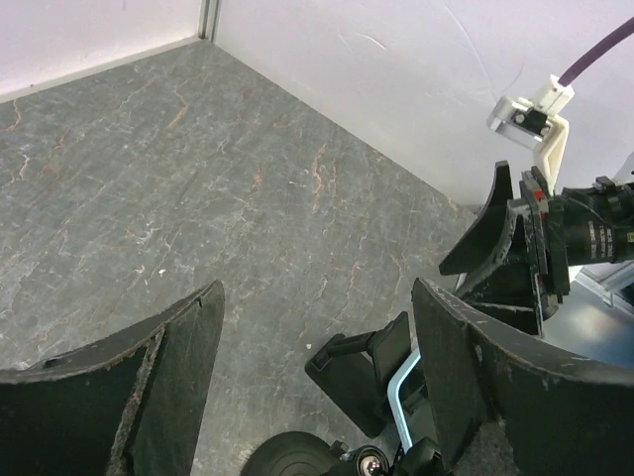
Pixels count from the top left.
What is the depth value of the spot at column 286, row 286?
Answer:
It's roughly 52.7 cm from the lens.
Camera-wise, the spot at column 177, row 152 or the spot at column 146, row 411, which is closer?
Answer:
Should be the spot at column 146, row 411.
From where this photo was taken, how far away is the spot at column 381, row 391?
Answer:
Maybe 39.0 cm.
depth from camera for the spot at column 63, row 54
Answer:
I'd estimate 62.2 cm.
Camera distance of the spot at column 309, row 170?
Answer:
Approximately 69.4 cm.
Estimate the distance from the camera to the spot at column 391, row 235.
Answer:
66.5 cm or so.
